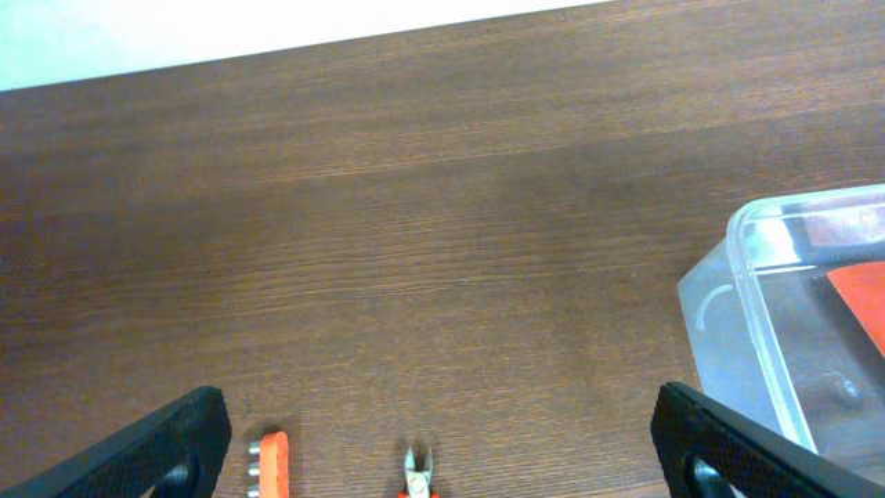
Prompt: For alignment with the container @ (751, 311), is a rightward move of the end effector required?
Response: Yes.

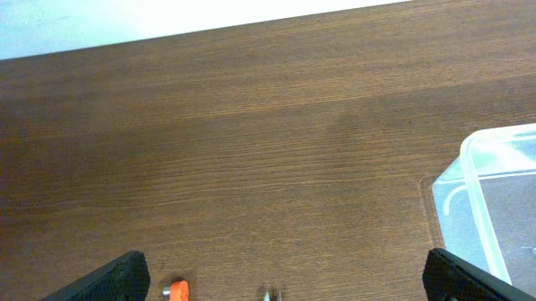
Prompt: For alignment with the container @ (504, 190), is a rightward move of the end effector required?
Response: Yes.

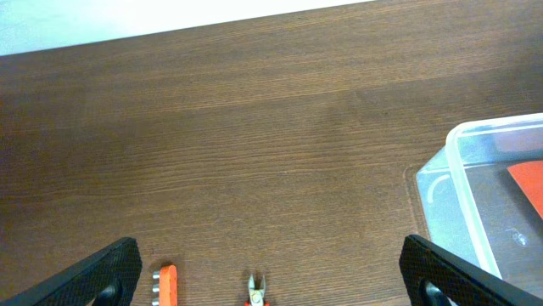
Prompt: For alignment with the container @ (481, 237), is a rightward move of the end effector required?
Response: Yes.

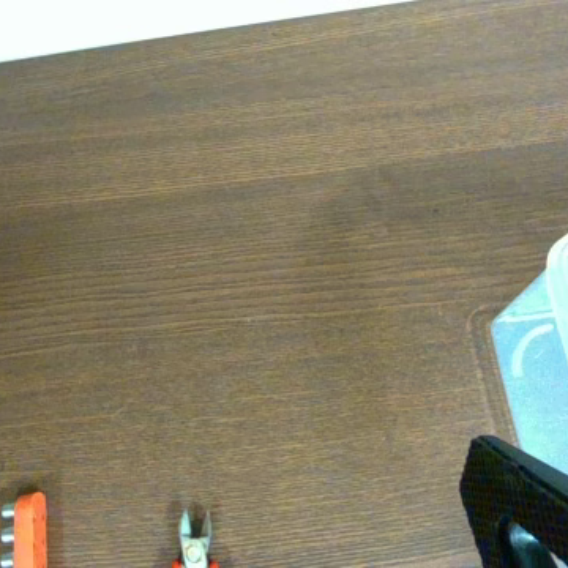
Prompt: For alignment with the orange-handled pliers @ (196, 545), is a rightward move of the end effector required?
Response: No.

